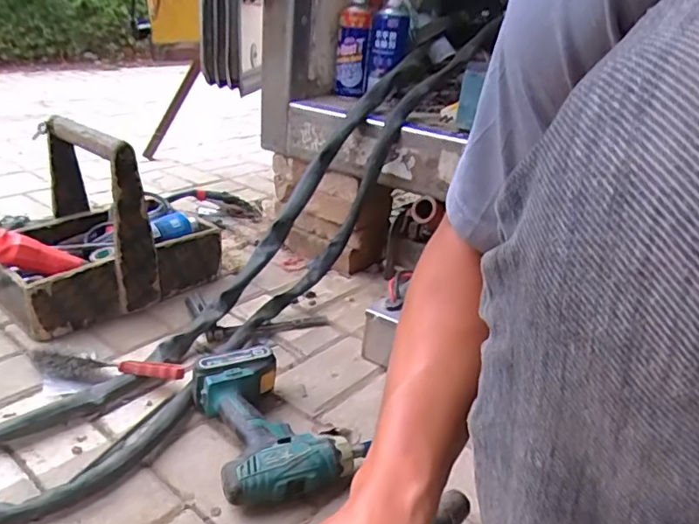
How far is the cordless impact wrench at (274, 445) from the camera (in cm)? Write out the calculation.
Edges: (257, 345), (305, 495)
True size across the line of sight ≈ 18.8 cm
Apparent size = sqrt((305 - 257)^2 + (495 - 345)^2) = 157 px
Focal length ≈ 570 px
Depth = focal length * true size / apparent size = 570 * 18.8 / 157 = 68.3 cm
